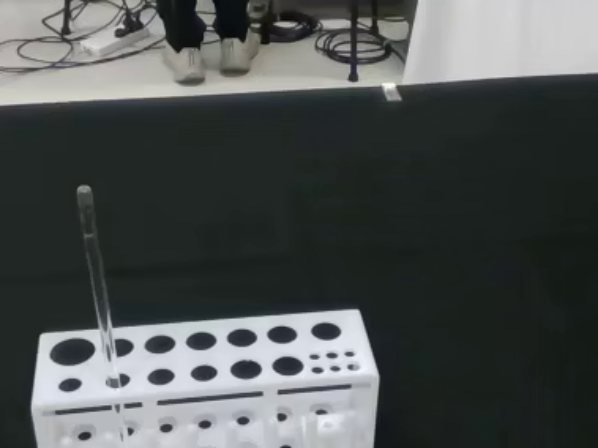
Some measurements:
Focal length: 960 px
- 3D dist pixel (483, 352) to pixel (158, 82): 217.3 cm
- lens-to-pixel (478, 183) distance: 102.1 cm
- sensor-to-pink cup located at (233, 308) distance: No pink cup in this image
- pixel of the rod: (101, 302)
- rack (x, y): (202, 426)
